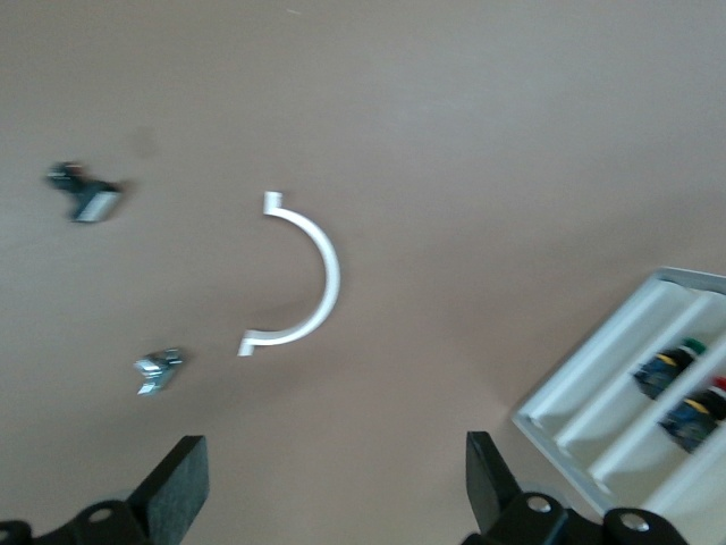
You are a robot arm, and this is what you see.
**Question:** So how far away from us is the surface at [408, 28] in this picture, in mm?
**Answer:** Approx. 490 mm

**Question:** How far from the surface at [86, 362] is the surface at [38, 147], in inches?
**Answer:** Approx. 9.7 in

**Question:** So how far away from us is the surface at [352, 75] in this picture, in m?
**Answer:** Approx. 0.492 m

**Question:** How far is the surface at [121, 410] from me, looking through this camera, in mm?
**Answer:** Approx. 534 mm

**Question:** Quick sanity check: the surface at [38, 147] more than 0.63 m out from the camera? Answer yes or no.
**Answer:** No

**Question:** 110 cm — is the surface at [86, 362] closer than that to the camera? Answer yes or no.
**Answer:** Yes

